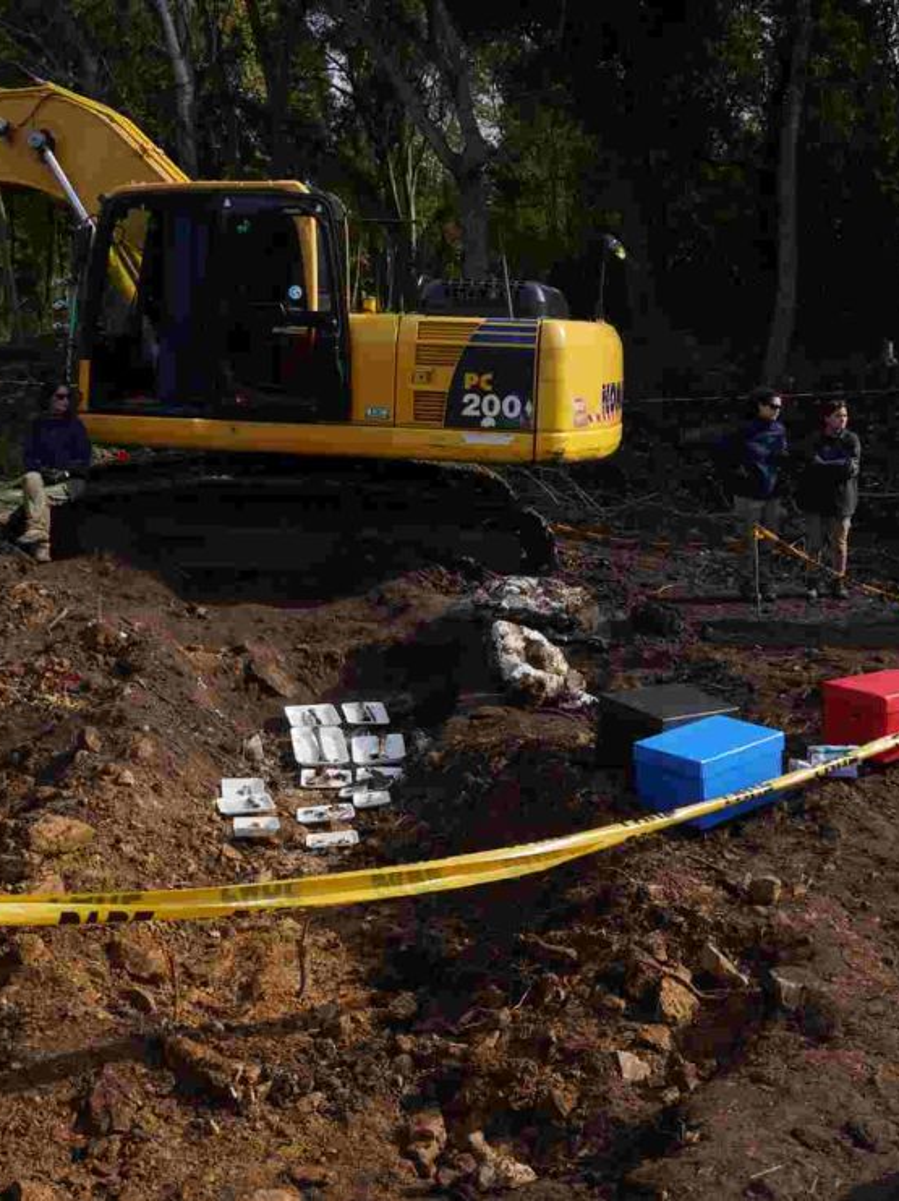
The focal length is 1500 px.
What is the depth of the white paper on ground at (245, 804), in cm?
780.9
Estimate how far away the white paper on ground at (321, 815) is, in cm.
782.8
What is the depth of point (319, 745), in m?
8.562
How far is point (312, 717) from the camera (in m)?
8.945
